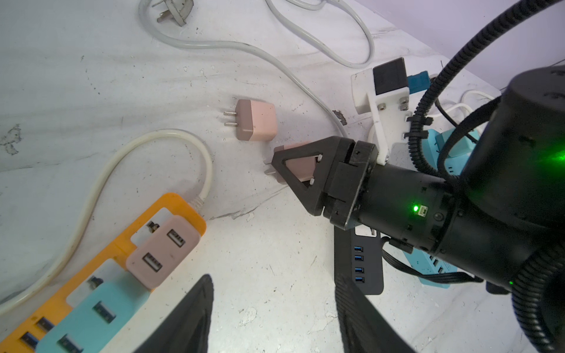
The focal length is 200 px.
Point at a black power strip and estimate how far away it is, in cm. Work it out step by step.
Pixel: (357, 251)
Endpoints: (334, 261), (381, 260)
Span in pixels = √((381 − 334)² + (261 − 260)²) = 47 px
Actual span ≈ 5.7 cm
Distance from the camera = focal length × actual span ÷ span in pixels = 200 × 5.7 ÷ 47 = 24.3 cm
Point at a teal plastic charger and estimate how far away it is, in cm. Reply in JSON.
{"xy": [106, 309], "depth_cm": 11.2}
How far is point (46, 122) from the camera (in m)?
0.182
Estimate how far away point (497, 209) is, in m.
0.108
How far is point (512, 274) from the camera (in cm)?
11.9
